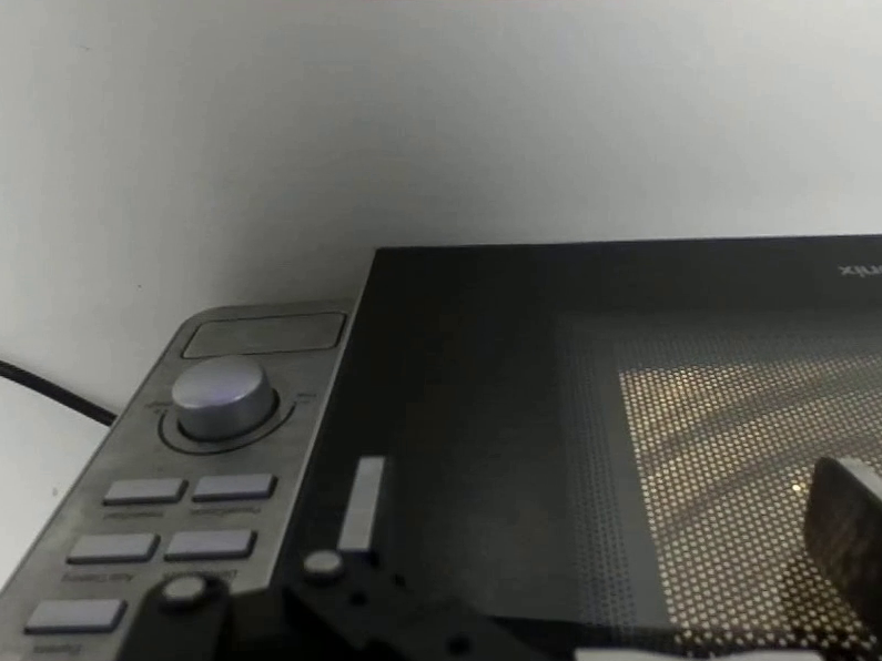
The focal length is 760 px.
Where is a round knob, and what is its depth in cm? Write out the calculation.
Location: (224, 397)
Opposite edges: (178, 410), (269, 384)
Size in the image = sqrt((269 - 178)^2 + (410 - 384)^2) = 95 px
Real size ≈ 2.9 cm
Distance = focal length * real size / size in the image = 760 * 2.9 / 95 = 23.2 cm
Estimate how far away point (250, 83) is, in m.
0.272
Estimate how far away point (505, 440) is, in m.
0.204
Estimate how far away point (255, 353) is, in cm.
27.8
